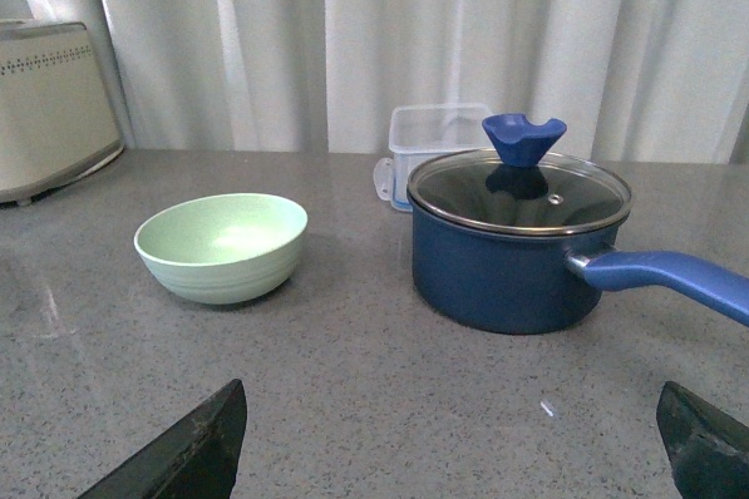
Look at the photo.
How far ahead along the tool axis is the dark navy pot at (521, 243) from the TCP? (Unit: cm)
20.9
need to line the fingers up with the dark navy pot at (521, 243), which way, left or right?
right
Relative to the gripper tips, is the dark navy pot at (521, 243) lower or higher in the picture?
Higher
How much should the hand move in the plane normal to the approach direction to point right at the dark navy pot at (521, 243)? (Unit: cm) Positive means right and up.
6.6, -6.7
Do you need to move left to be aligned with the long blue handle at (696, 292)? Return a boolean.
False
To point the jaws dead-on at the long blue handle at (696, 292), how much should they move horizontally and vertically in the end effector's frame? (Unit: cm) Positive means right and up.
14.1, -6.1
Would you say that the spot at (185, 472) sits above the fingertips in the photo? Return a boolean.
False
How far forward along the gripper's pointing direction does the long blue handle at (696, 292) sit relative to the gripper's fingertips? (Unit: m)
0.139
